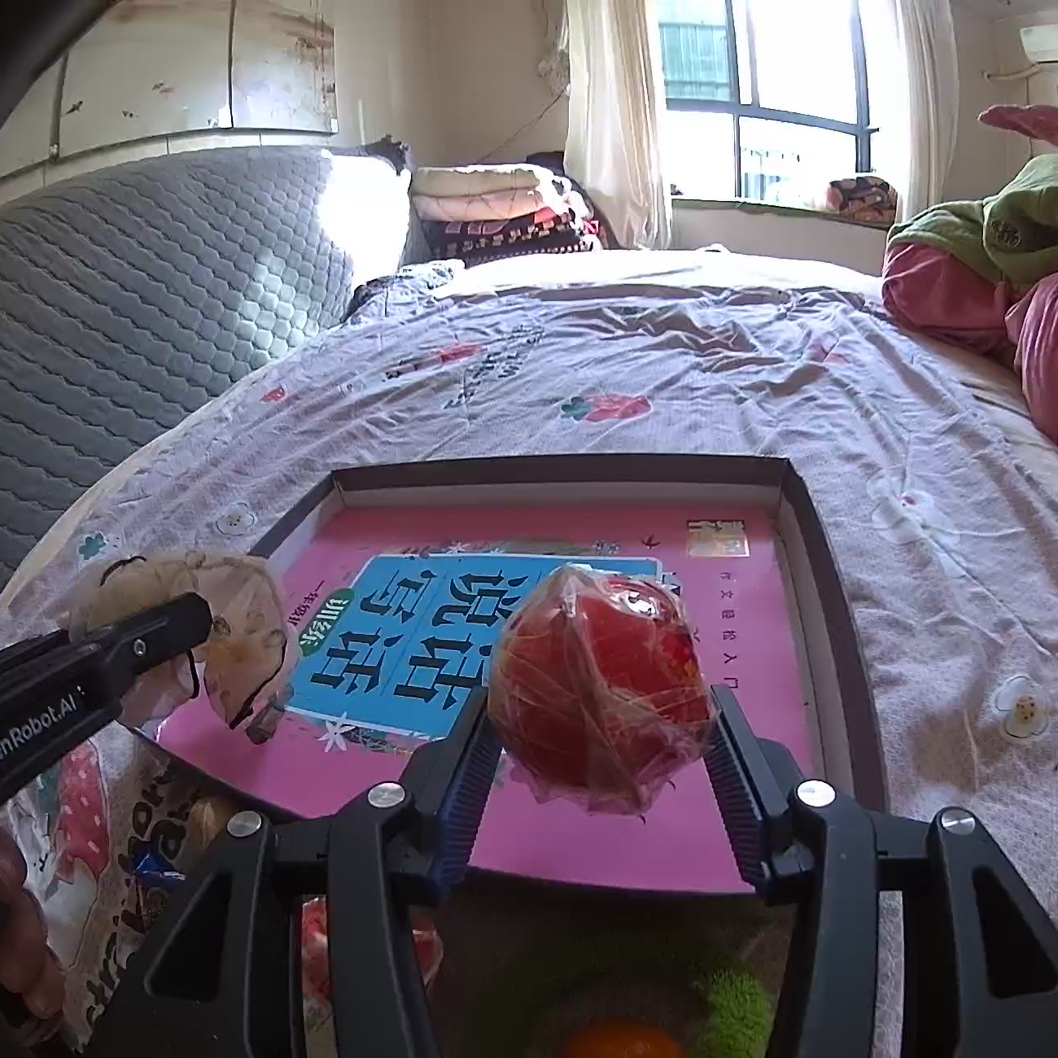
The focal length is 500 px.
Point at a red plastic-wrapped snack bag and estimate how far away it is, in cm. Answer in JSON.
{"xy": [601, 706], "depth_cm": 8.5}
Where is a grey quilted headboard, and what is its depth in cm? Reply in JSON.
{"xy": [248, 266], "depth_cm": 70.3}
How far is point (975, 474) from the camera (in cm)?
29.7
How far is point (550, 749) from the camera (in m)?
0.087
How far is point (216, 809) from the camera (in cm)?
12.1
